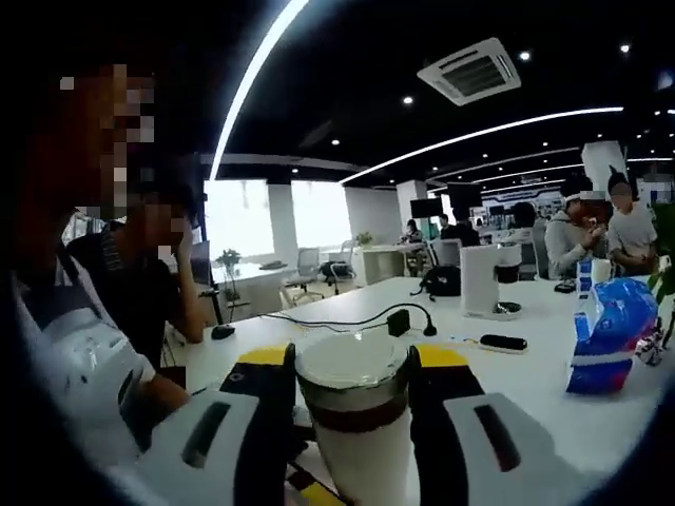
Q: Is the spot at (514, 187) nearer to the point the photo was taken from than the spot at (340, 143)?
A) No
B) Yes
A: A
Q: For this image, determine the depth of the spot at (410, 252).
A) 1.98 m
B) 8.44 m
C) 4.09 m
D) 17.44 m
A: C
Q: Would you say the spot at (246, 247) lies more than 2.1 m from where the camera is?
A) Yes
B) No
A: A
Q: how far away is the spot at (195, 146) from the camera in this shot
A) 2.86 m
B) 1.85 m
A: A
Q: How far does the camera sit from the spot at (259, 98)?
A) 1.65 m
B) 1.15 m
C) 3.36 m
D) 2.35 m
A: D
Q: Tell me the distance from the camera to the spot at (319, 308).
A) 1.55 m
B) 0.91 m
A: B
